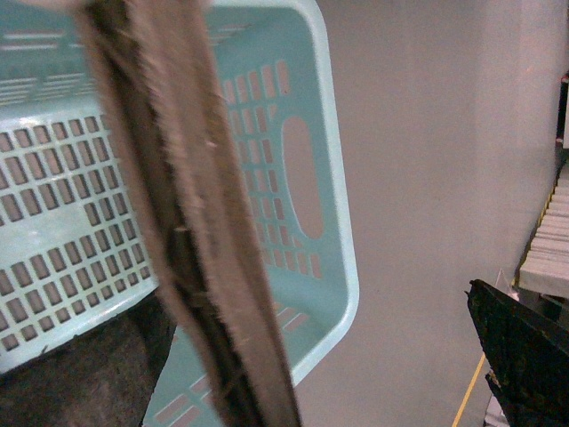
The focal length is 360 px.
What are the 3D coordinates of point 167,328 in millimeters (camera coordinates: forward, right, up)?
(88, -29, -27)

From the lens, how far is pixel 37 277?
0.985ft

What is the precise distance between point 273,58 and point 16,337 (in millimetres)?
310

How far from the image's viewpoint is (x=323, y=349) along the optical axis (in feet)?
1.003

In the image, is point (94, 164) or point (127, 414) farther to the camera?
point (94, 164)

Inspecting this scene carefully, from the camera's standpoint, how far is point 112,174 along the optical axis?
331mm

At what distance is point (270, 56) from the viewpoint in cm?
27.0

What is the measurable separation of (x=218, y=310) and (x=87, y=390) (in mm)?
27

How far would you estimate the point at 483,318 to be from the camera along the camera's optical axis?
9.1 cm

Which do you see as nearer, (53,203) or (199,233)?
(199,233)

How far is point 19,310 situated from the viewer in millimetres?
293

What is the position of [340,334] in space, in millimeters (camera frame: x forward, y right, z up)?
(317, 51, -103)

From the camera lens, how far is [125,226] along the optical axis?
347mm

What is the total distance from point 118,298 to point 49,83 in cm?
20.1

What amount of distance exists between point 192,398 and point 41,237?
0.607 ft

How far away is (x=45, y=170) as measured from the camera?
293mm

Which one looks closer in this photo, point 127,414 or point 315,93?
point 127,414

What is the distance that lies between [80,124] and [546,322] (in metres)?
0.343

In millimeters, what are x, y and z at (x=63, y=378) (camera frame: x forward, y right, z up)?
(62, -39, -28)

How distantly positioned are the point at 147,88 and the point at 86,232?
11.74 inches

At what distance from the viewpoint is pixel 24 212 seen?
0.288 metres
